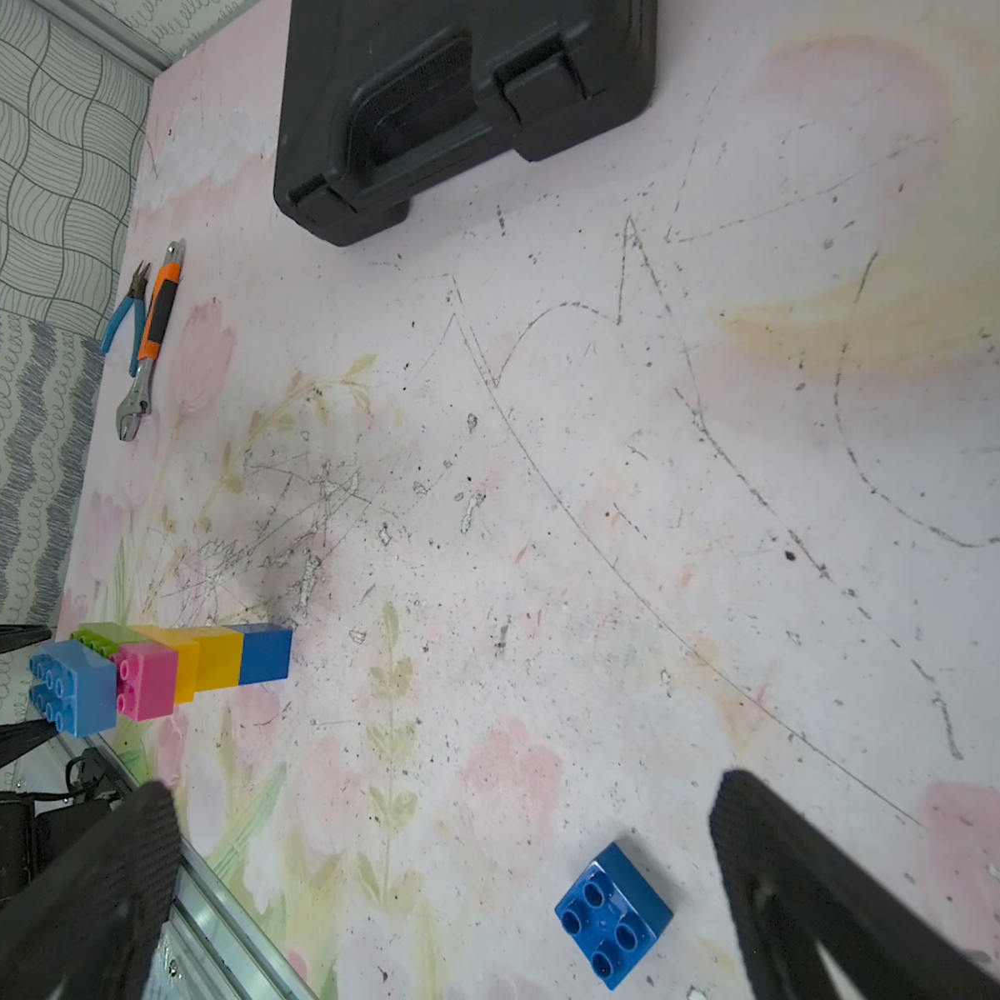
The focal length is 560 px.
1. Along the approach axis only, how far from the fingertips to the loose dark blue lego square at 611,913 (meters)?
0.066 meters
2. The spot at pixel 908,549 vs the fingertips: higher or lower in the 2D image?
Higher
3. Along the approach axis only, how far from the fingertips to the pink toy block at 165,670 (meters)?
0.167 meters
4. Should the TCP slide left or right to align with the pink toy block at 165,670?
Left
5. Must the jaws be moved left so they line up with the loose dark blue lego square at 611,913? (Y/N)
N
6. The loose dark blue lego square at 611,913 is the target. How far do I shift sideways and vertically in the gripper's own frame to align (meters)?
0.067 meters right; 0.151 meters down
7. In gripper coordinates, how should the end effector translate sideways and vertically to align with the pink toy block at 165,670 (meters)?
0.150 meters left; 0.129 meters down
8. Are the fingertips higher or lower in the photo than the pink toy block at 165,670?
Lower
